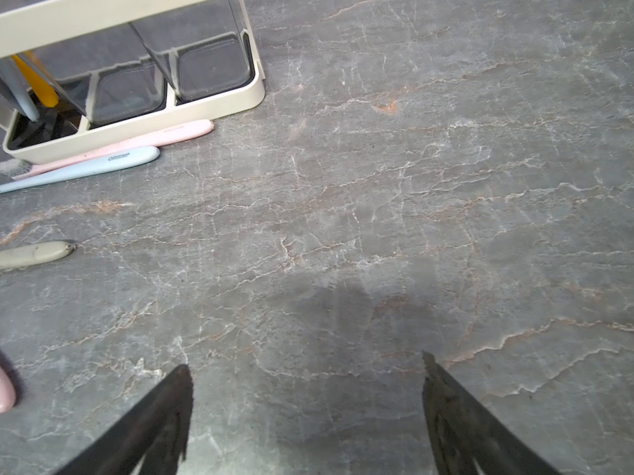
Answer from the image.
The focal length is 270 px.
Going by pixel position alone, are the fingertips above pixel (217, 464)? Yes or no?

yes

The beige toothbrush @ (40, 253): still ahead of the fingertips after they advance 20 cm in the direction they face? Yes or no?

no

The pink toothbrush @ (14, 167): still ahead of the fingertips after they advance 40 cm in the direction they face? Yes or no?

no

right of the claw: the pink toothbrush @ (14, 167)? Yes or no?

no

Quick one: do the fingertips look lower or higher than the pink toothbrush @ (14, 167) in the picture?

lower

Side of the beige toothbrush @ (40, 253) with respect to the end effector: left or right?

left

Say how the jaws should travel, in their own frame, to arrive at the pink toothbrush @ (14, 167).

left by 25.0 cm, up by 3.2 cm, forward by 16.0 cm

